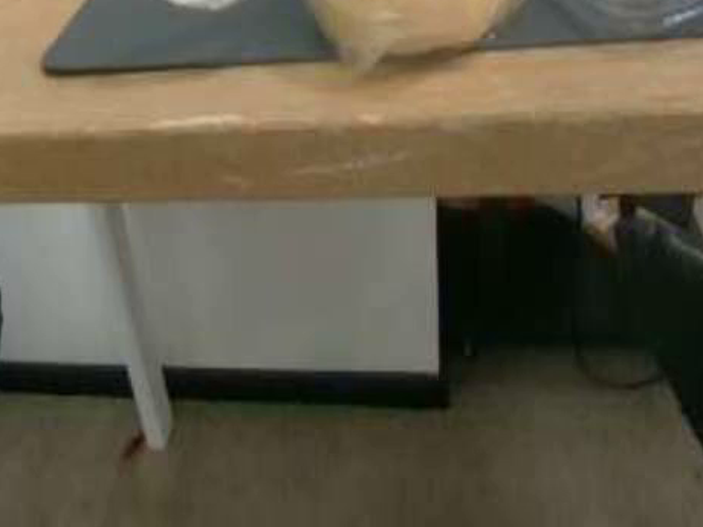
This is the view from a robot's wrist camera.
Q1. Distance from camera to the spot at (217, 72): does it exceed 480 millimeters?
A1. No.

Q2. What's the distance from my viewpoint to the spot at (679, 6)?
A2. 237 millimeters.

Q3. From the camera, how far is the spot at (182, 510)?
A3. 1009 millimeters.

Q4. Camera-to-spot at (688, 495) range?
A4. 1012 millimeters.

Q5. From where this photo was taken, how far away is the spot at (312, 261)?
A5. 1040 millimeters.

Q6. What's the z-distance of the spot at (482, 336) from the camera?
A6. 1201 millimeters.

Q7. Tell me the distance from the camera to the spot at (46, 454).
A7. 1085 millimeters.

